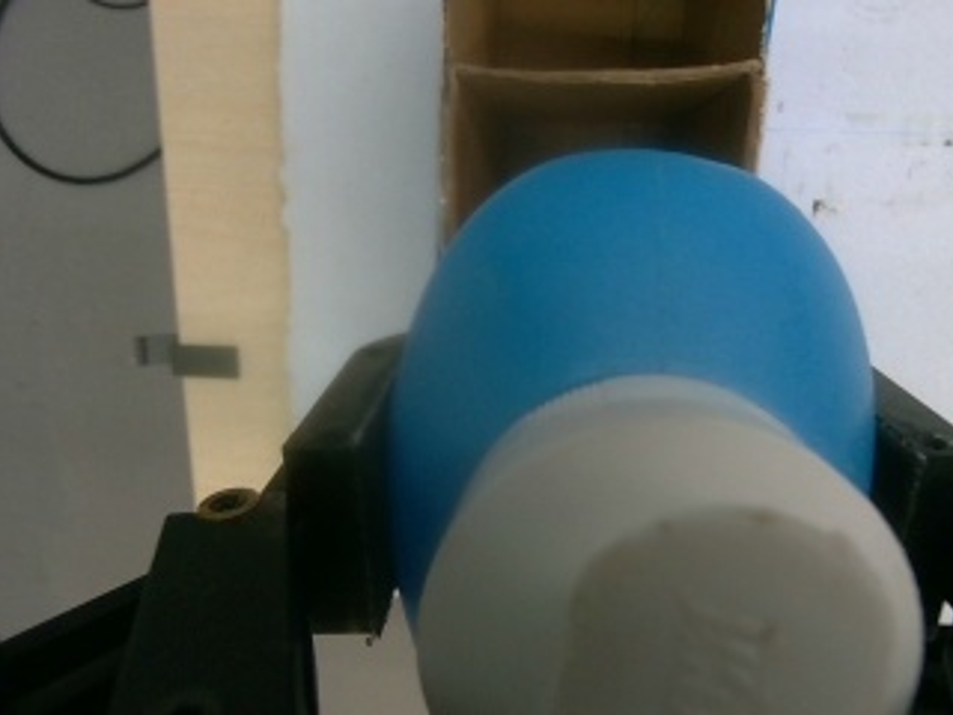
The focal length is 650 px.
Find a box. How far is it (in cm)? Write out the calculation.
Position in the image: (579, 75)
Edge pixels: (445, 120), (757, 120)
Apparent span = 757 - 445 = 312 px
Actual span: about 9.8 cm
Distance from the camera = focal length * actual span / apparent span = 650 * 9.8 / 312 = 20.4 cm
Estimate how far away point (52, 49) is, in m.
1.027
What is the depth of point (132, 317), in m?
1.110
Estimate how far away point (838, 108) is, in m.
0.351
